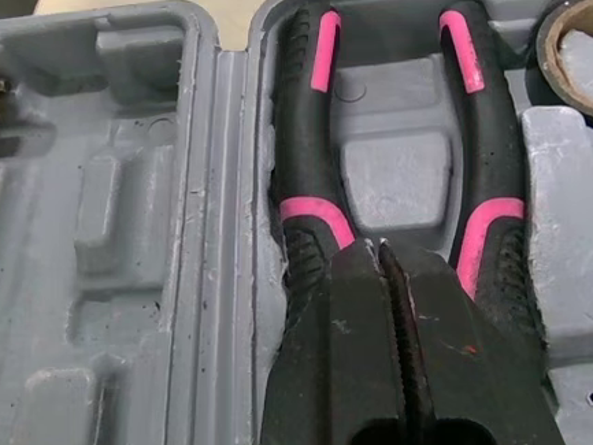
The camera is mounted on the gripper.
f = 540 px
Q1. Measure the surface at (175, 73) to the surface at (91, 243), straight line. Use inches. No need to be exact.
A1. 2 inches

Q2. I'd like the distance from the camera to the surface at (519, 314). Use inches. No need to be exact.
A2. 4 inches

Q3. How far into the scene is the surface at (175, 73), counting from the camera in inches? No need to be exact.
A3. 6 inches

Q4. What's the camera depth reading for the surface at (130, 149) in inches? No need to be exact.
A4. 6 inches

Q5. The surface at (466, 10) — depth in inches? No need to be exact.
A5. 5 inches

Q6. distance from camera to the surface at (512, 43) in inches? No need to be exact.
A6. 5 inches

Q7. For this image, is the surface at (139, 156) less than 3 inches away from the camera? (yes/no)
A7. No

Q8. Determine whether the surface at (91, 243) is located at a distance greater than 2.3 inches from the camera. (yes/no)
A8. Yes

